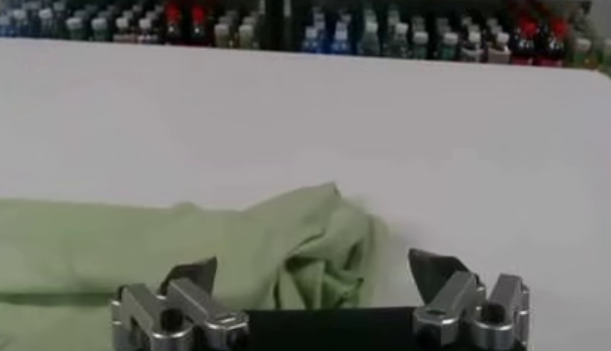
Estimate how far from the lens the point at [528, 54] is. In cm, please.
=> 129.9 cm.
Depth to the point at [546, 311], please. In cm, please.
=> 31.7 cm.
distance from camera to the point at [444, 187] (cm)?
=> 42.0 cm.
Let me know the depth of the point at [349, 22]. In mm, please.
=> 1408 mm.
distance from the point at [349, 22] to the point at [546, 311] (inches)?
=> 47.8 in.
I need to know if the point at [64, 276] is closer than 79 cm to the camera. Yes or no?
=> Yes.
